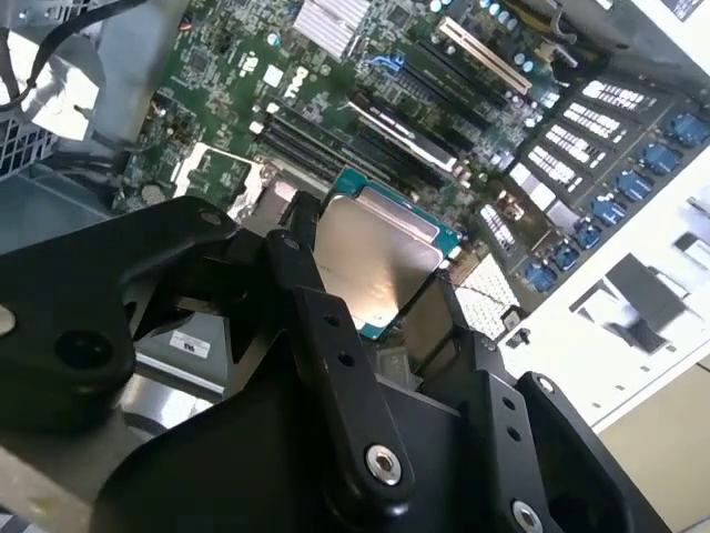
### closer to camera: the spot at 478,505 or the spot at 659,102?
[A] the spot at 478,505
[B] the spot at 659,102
A

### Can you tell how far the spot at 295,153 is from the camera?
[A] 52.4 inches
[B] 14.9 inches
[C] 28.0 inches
B

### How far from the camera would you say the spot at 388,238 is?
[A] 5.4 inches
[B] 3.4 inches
A

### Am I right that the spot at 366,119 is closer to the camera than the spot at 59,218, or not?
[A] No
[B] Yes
B

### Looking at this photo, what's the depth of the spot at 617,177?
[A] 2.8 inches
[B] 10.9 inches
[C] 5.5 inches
B

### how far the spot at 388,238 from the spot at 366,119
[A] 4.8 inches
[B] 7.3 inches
B

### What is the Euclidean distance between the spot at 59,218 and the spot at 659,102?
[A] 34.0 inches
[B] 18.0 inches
B

